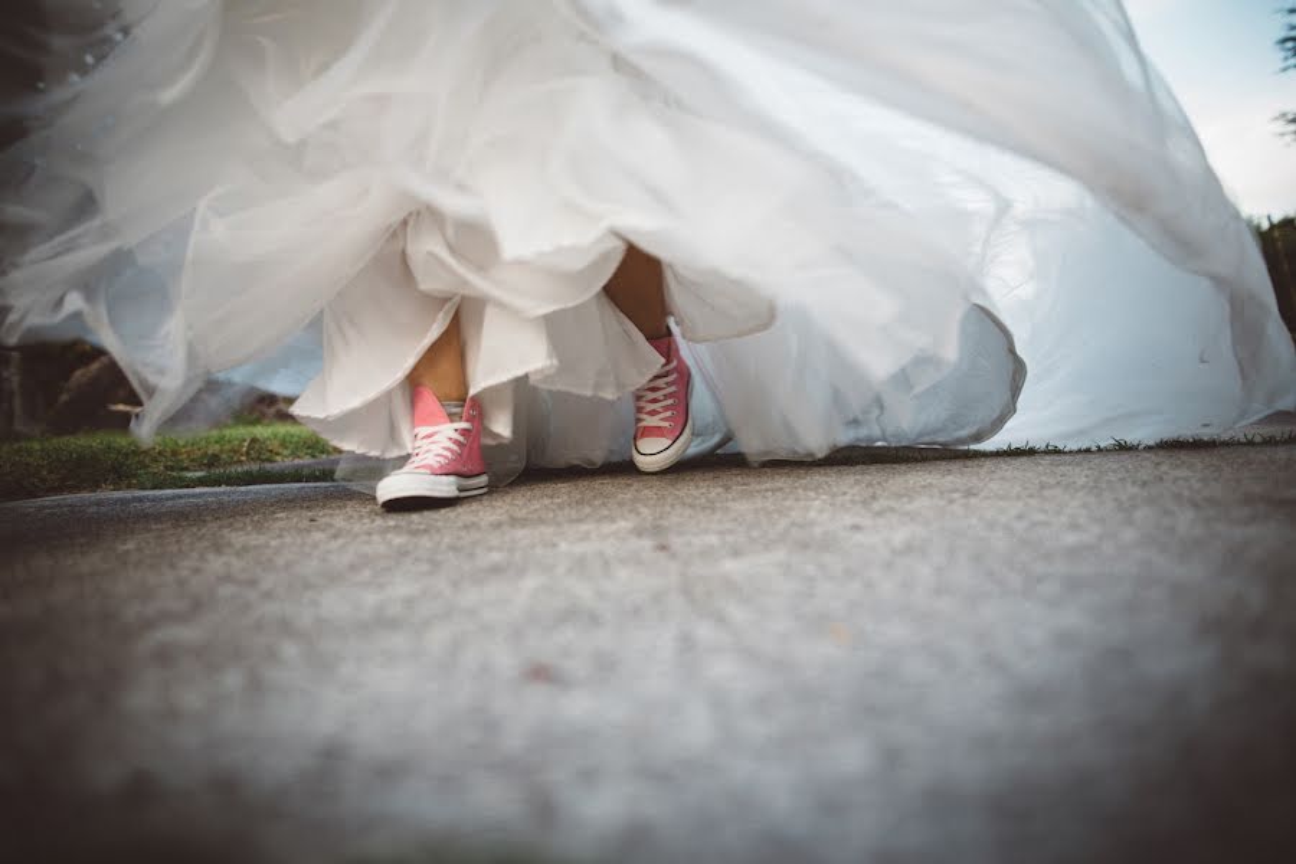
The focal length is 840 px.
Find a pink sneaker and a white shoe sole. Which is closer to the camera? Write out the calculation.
Pink sneaker: at (664, 411), depth ≈ 136.1 cm
White shoe sole: at (428, 488), depth ≈ 109.0 cm
Depths: 109.0 < 136.1
Answer: white shoe sole
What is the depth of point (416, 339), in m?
1.224
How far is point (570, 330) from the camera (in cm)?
120.9
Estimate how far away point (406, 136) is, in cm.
105.4
